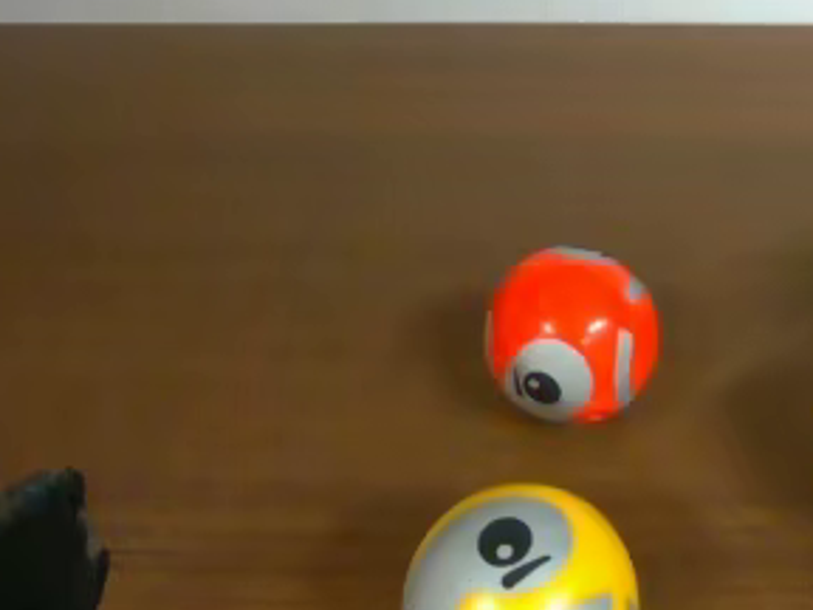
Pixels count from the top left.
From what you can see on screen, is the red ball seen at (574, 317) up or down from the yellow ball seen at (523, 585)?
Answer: up
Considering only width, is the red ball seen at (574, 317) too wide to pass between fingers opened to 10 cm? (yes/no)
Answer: no
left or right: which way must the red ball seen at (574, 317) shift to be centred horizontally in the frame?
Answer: left
